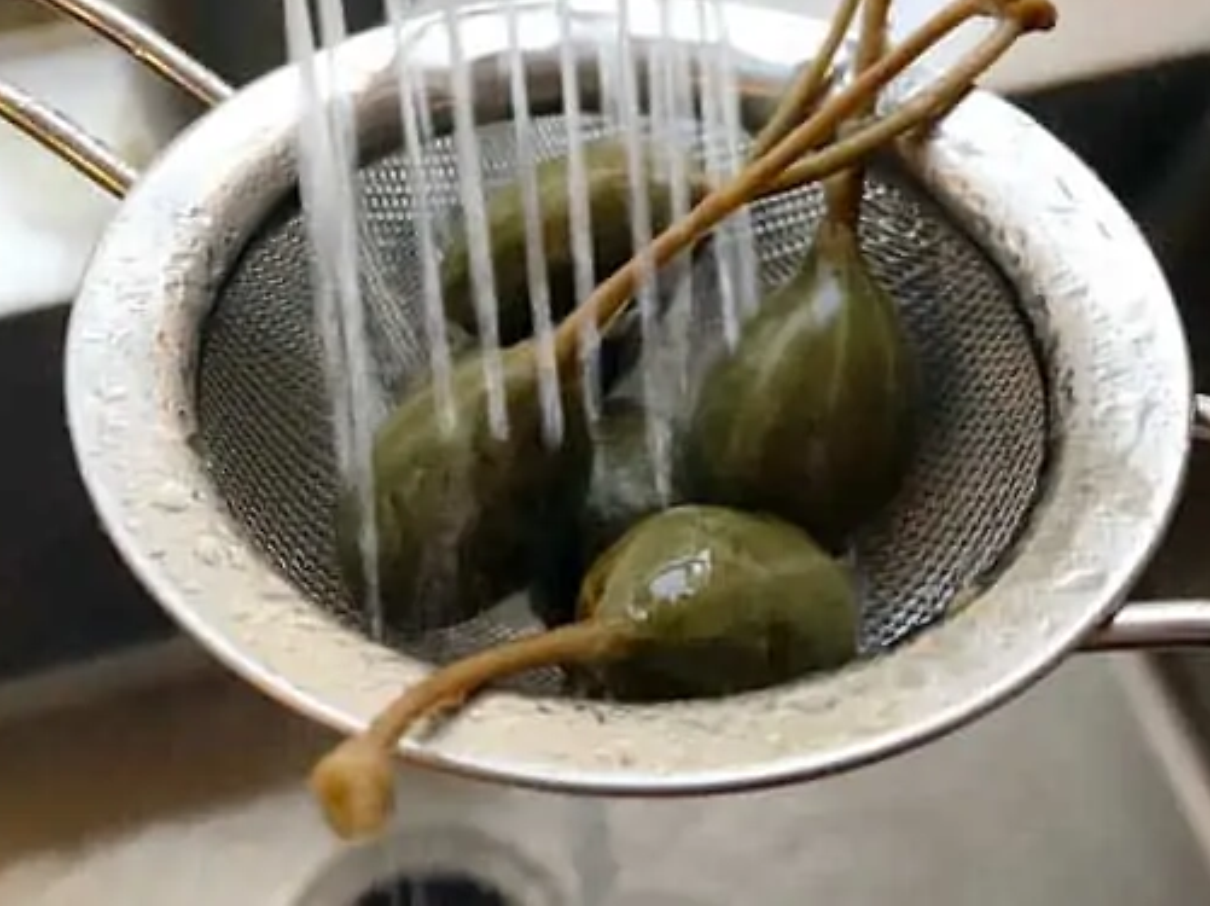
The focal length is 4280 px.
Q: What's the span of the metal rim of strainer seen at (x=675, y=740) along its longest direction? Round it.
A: About 0.09 meters.
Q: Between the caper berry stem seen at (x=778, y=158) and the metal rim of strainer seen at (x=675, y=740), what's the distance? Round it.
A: About 0.05 meters.
